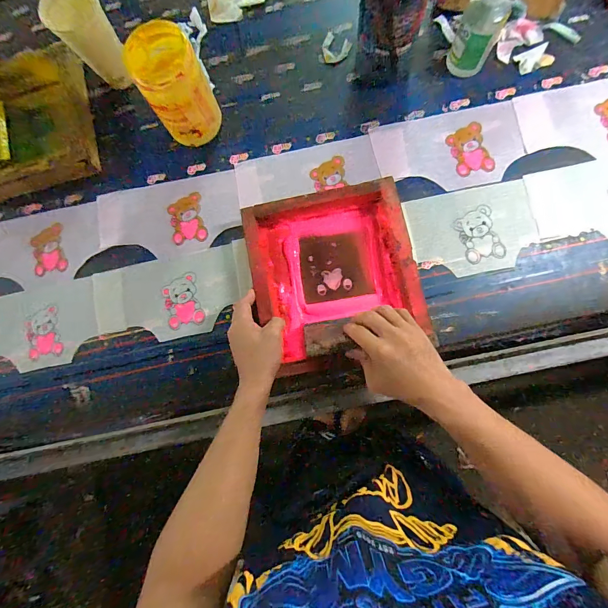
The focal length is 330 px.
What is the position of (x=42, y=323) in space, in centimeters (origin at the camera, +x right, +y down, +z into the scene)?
(-43.6, 3.2, 55.0)

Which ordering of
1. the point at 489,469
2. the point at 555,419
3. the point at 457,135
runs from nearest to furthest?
the point at 489,469 < the point at 457,135 < the point at 555,419

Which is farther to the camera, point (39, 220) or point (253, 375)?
point (39, 220)

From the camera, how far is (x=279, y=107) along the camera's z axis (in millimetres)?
577

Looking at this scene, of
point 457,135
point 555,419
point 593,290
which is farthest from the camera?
point 555,419

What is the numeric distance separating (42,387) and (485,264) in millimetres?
728

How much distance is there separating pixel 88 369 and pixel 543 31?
0.940 meters

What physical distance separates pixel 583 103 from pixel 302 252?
0.504 metres

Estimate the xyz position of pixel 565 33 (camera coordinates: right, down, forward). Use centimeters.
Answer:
(43.0, -44.4, 54.3)

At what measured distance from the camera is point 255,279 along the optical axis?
0.494 meters

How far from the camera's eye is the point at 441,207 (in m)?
0.528

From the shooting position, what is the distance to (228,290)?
53.8 centimetres

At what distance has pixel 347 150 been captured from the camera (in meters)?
0.550

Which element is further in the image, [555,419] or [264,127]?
[555,419]

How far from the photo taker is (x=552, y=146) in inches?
20.40

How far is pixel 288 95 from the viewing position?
22.71 inches

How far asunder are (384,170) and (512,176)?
200 mm

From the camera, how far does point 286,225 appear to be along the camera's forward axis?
0.524m

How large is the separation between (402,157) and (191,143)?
0.349 m

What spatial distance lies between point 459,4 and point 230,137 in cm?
43.1

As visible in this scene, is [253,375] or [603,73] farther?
[603,73]

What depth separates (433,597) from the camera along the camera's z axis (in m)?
0.251

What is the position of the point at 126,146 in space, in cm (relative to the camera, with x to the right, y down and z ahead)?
(-31.1, -27.6, 58.0)
